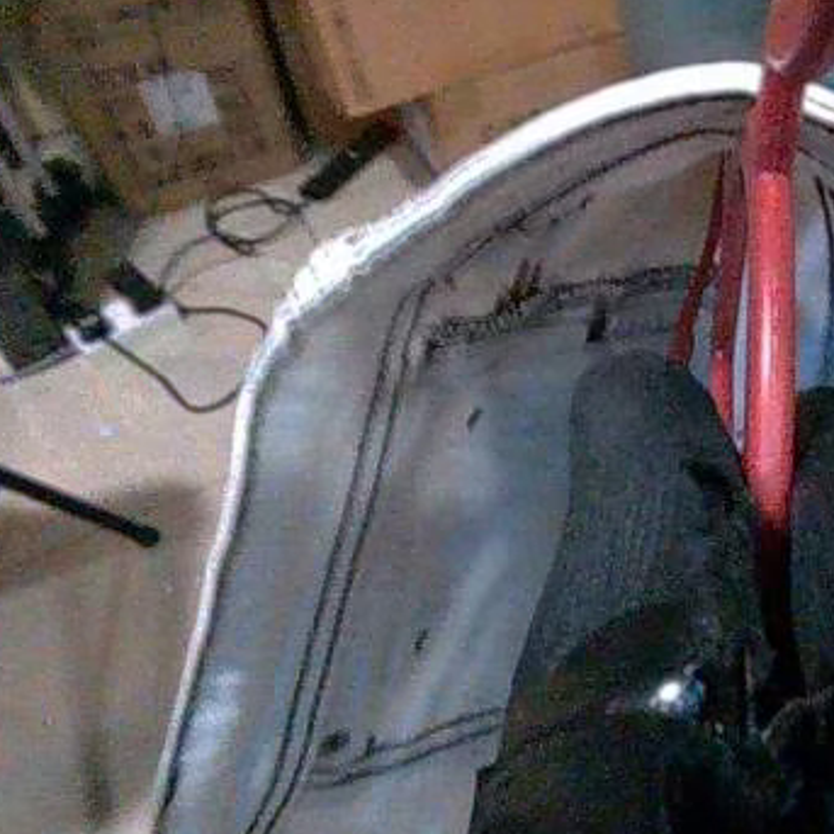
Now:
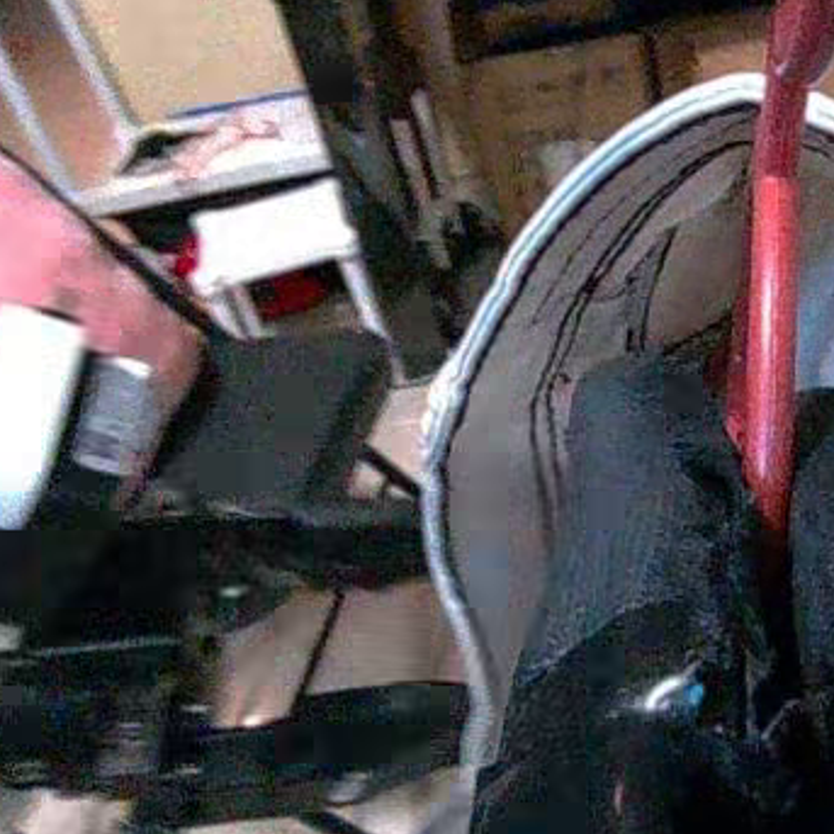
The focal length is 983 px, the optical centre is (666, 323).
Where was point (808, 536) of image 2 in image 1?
on the gripper
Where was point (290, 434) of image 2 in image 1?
out of view
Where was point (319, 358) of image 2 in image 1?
out of view
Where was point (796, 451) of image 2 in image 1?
on the gripper
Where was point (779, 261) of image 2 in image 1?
moved
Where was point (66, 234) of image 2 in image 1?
out of view
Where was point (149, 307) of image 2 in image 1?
out of view
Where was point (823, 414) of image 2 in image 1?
on the gripper
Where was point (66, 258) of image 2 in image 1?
out of view
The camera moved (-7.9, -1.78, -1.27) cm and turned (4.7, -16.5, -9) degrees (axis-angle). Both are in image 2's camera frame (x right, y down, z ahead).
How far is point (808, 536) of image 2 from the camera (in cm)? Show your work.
In image 1: it moves with the camera, so can't triangulate
Depth by eye ≈ 7.1 cm
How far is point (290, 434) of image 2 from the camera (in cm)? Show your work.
In image 1: out of view, so can't triangulate
Depth by eye ≈ 93.5 cm
